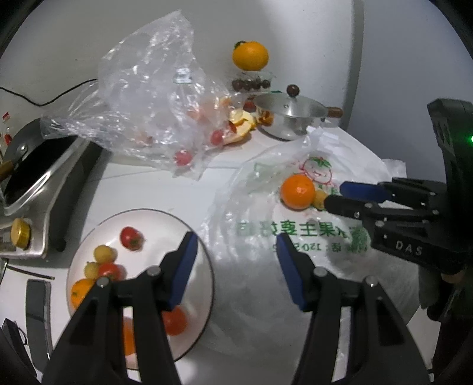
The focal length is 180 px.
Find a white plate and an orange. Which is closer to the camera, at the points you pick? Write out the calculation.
White plate: pixel (163, 232), depth ≈ 18.7 cm
Orange: pixel (298, 190), depth ≈ 20.7 cm
Comparison: 18.7 < 20.7
Closer to the camera: white plate
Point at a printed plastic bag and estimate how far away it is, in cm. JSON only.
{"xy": [255, 322], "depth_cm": 13.3}
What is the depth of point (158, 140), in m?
0.265
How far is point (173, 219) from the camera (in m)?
0.185
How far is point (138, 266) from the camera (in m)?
0.168
